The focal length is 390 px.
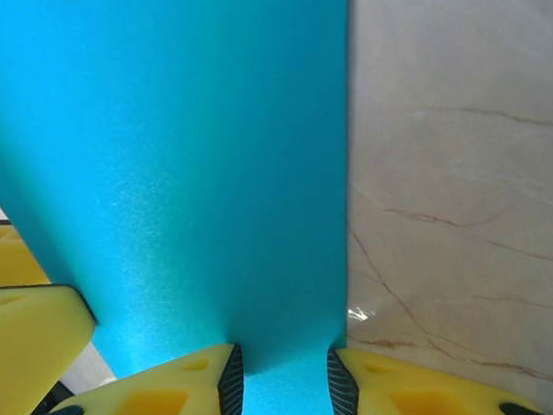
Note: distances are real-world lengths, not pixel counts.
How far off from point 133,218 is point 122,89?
0.102ft

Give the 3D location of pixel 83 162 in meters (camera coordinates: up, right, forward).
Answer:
(0.010, -0.045, 0.093)

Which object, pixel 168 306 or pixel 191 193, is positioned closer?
pixel 191 193

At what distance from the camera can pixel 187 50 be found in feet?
0.218

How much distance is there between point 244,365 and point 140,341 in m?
0.039

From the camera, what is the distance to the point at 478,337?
0.209 feet

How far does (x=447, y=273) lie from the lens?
6.2 centimetres

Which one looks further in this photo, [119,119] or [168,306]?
[168,306]

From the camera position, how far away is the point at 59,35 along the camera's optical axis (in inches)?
3.07

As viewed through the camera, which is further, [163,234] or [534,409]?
[163,234]

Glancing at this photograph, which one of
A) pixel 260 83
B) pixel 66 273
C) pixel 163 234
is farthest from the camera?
pixel 66 273

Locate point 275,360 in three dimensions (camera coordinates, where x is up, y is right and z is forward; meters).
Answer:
(-0.038, 0.000, 0.097)

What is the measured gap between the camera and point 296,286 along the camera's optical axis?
82mm

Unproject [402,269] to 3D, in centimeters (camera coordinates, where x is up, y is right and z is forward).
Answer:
(-1.1, 2.2, 6.7)

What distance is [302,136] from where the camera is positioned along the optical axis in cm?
6.4

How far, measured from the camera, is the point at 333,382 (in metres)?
0.087

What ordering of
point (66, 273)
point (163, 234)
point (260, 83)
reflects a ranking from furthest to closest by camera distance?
1. point (66, 273)
2. point (163, 234)
3. point (260, 83)

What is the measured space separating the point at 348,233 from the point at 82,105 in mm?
62

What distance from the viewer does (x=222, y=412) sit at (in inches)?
2.85

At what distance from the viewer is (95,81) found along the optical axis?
8.0cm

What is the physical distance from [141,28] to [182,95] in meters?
0.013

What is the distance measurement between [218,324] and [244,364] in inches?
0.56
